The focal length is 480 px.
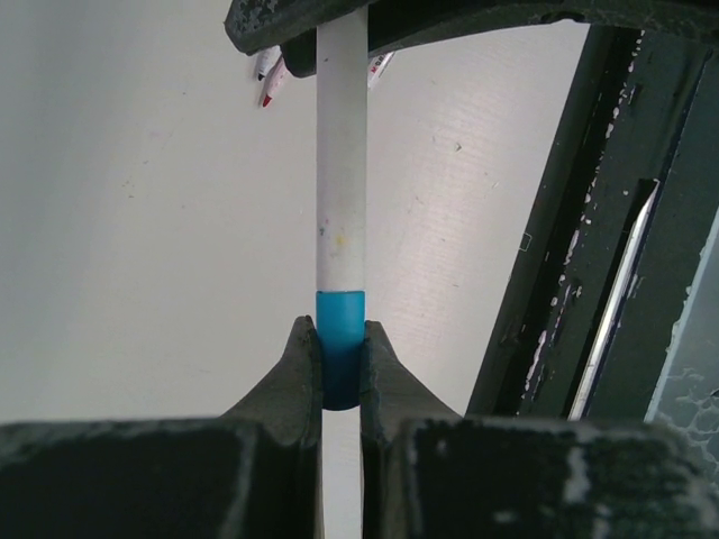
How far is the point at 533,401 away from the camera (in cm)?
37.4

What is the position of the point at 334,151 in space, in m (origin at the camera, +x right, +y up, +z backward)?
(-0.006, 0.028, -0.115)

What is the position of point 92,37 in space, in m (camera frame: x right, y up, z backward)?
(-0.151, 0.131, -0.268)

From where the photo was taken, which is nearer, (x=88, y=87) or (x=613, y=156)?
(x=88, y=87)

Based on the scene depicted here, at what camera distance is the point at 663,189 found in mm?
376

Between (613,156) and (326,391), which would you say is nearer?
(326,391)

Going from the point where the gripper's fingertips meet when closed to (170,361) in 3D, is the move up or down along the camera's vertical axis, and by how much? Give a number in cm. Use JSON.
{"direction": "down", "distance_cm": 4.0}

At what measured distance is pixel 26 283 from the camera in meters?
0.28

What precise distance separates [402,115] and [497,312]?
0.16m

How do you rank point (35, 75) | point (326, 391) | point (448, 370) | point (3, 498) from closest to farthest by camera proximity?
point (3, 498) → point (326, 391) → point (35, 75) → point (448, 370)

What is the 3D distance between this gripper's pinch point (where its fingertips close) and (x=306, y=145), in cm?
18.7

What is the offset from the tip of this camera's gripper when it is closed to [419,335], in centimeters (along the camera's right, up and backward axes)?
(4.7, -2.8, -19.5)

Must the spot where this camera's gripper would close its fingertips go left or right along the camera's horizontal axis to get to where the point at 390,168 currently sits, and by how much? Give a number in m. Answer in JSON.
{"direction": "right", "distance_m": 0.025}

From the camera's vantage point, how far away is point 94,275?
284 millimetres

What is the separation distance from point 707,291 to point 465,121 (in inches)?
10.04

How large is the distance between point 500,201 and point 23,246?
1.004 feet

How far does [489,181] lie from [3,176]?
0.990ft

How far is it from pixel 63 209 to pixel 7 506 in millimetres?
291

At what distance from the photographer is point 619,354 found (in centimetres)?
38.6

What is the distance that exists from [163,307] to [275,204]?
0.310 ft

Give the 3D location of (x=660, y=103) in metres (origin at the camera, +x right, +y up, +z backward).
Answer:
(0.228, 0.126, -0.369)

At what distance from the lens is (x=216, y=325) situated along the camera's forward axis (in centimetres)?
30.6

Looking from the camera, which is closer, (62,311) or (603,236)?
(62,311)

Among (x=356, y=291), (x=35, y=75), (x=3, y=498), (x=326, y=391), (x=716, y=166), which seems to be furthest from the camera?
(x=716, y=166)

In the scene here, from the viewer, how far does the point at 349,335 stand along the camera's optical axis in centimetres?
11.9

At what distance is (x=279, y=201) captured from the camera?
0.31 m

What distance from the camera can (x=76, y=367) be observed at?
0.29 metres
